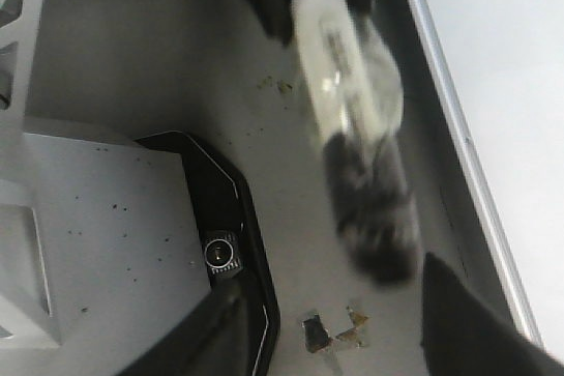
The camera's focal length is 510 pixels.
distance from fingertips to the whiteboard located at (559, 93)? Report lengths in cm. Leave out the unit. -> 28.0
